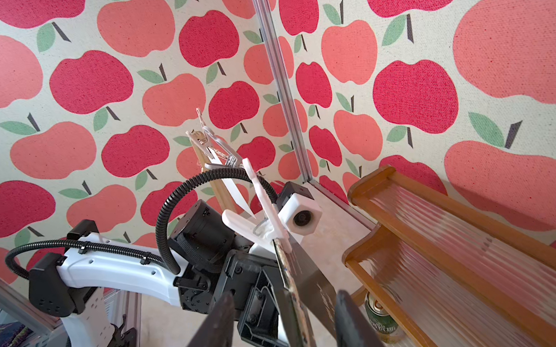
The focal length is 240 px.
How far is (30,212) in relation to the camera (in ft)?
2.34

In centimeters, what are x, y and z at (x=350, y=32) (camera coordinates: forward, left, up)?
(54.8, -16.7, 30.2)

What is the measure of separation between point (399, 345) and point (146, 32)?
94.3cm

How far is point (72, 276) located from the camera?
0.36 meters

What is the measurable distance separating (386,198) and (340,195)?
48.4 cm

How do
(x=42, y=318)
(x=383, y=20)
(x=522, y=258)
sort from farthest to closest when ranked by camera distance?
1. (x=42, y=318)
2. (x=383, y=20)
3. (x=522, y=258)

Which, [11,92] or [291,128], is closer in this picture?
[11,92]

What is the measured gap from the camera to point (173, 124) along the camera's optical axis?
789 millimetres

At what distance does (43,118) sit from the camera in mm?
651

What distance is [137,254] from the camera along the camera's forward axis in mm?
364

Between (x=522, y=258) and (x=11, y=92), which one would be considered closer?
(x=522, y=258)

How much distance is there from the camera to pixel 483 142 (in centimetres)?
40.3

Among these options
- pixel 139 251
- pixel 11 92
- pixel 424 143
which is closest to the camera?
pixel 139 251

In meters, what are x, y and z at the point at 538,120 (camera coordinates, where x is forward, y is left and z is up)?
(0.331, -0.362, 0.068)

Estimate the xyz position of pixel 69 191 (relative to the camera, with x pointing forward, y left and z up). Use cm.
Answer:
(73.4, 62.2, -5.0)

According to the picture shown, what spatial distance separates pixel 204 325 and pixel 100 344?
0.61 metres

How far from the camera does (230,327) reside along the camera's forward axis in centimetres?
9.1

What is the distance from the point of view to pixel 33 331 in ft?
2.64

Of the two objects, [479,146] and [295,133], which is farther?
[295,133]

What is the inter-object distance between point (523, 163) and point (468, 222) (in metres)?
0.13

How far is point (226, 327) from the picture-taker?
3.41 inches

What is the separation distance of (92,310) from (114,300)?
19.00 inches

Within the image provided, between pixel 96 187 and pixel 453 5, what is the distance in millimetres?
960
